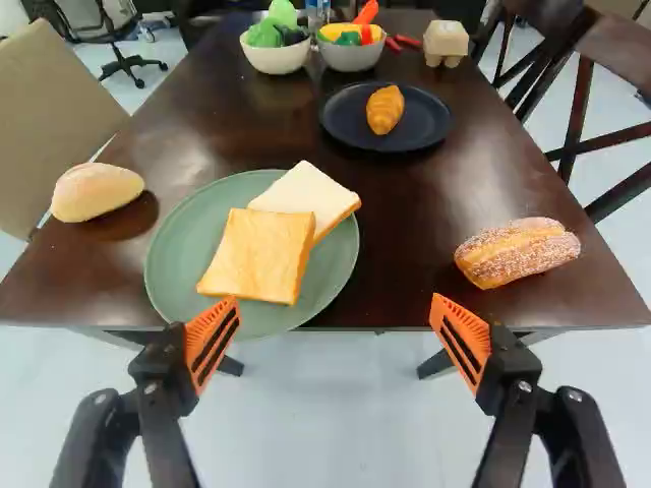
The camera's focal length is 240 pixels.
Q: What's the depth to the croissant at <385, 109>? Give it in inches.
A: Maybe 16.4 in.
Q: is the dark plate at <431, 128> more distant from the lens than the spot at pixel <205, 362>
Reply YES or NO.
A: YES
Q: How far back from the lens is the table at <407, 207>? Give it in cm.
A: The depth is 34.2 cm.
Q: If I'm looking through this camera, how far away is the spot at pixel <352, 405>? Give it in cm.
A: It's 78.5 cm away.
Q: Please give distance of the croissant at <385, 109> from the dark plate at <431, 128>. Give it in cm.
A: 9.8 cm
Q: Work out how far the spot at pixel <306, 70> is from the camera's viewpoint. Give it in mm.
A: Around 602 mm.
